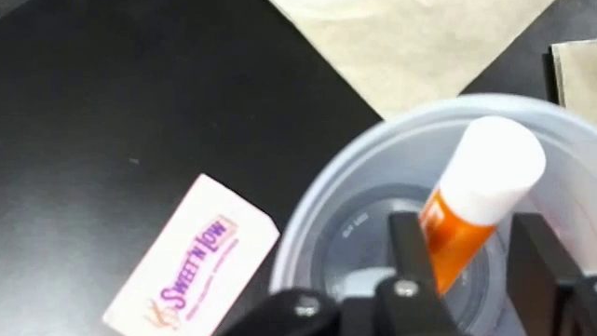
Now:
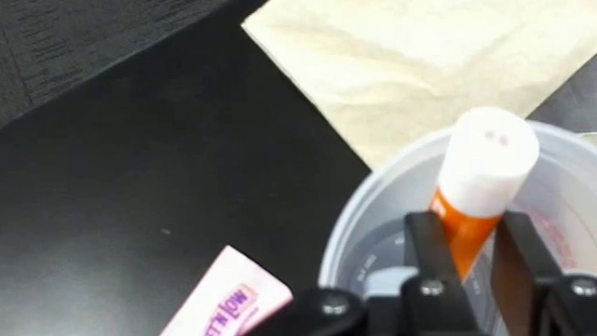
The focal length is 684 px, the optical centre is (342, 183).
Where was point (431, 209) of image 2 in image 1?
moved
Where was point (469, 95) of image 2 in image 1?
[462, 1]
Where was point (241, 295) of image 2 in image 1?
[219, 227]
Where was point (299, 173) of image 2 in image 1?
[277, 93]
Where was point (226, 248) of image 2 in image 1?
[201, 177]
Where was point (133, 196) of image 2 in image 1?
[96, 124]
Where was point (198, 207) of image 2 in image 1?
[168, 133]
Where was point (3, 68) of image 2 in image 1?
out of view
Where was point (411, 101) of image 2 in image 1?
[398, 10]
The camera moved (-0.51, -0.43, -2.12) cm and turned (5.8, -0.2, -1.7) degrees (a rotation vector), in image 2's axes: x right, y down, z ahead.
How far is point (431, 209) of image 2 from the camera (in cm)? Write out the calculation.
Match in image 1: it moved, so can't triangulate
Depth ≈ 16.7 cm
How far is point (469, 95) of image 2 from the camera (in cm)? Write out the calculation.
Match in image 1: (462, 1)
Lens distortion: small
Corrected for the turn = (462, 1) rotated by (-5.8, 0.2, 1.7) degrees = (466, 77)
Disparity in y = 77 - 95 = -18 px
Pixels from centre = 77 - 183 = -106 px
Depth = (focal length · move down - pixels from centre · move ahead) / disparity = (684 · (-0.43) - (-106) · (-2.12)) / (-18) = (-294.12 - 224.72) / (-18) = -518.84 / (-18) = 28.8 cm
